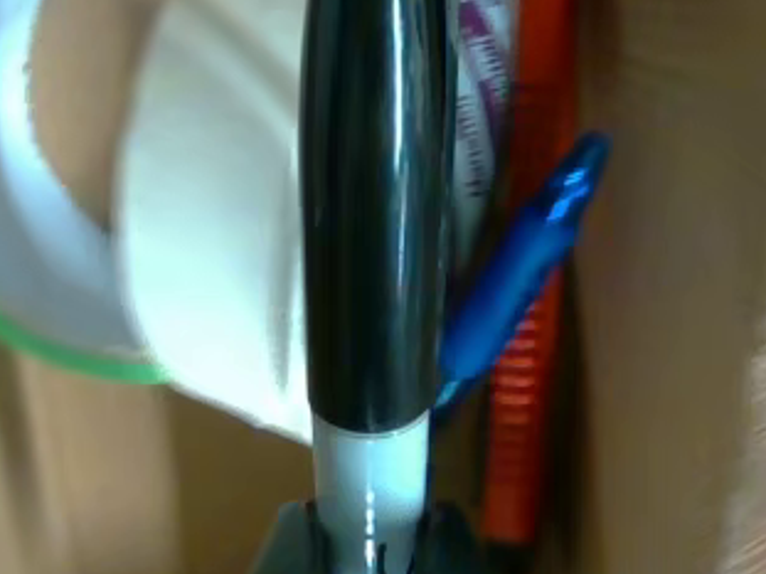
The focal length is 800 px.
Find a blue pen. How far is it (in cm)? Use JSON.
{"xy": [543, 232], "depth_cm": 14.6}
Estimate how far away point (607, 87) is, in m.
0.147
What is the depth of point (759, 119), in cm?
8.8
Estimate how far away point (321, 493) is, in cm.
8.3
